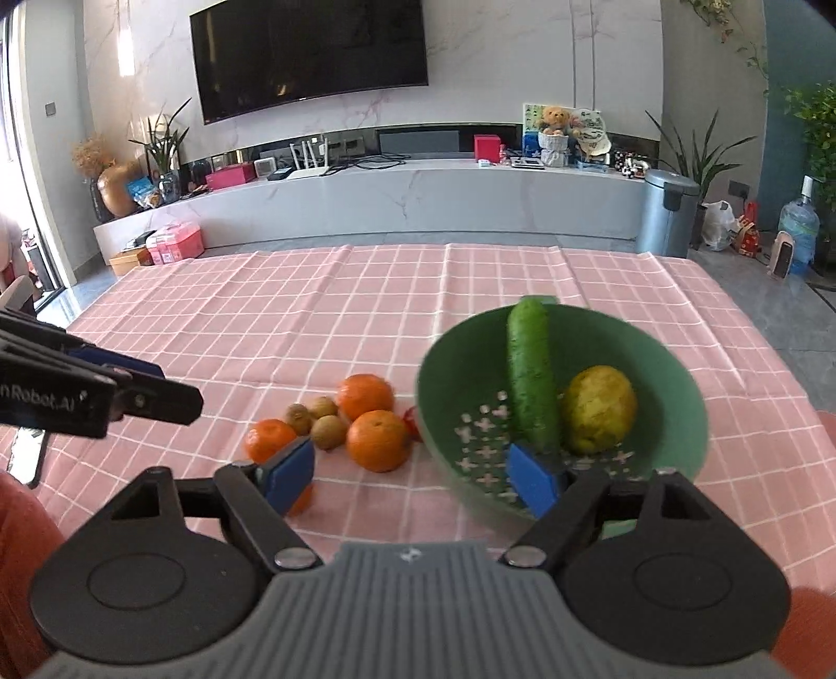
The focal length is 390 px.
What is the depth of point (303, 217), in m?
1.75
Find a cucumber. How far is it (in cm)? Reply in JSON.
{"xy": [535, 413], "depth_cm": 24.5}
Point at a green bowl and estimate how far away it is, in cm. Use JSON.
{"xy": [463, 399], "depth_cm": 30.2}
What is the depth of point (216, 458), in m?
0.29
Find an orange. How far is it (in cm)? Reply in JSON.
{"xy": [379, 437], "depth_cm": 26.6}
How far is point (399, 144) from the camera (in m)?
1.74
